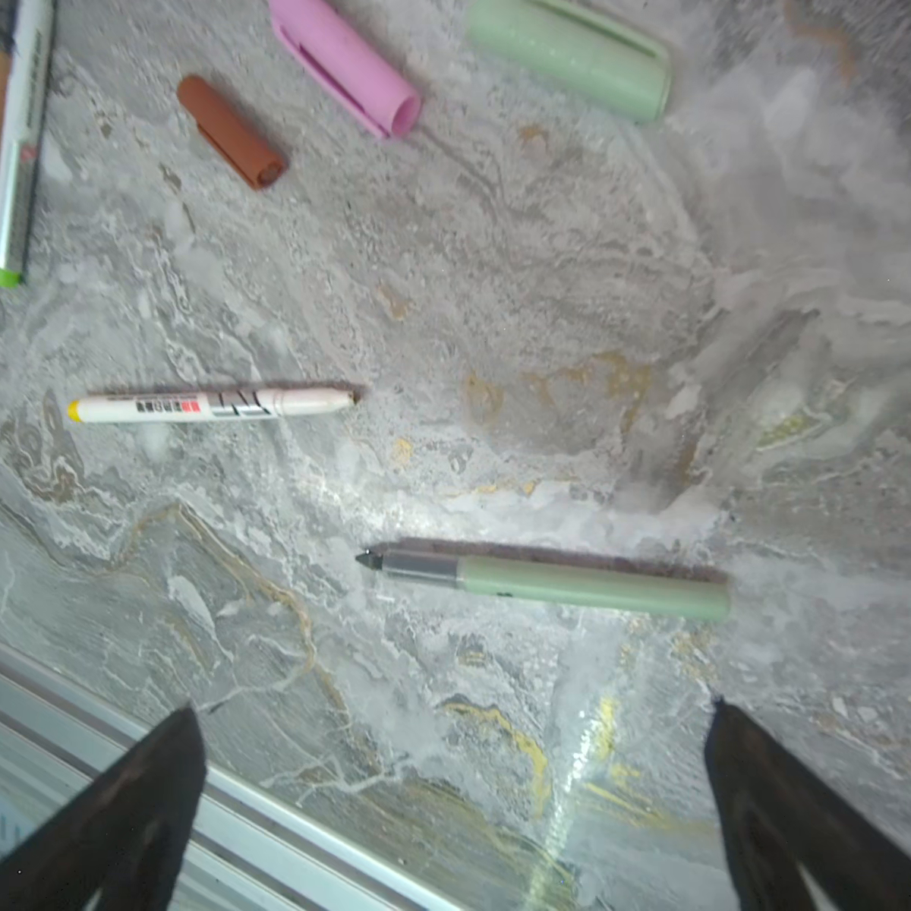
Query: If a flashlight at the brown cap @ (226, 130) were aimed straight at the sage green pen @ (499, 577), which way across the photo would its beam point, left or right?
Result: Right
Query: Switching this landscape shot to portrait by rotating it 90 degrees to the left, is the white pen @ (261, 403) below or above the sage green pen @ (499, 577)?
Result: Below
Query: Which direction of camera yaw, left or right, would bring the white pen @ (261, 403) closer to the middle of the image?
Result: Left
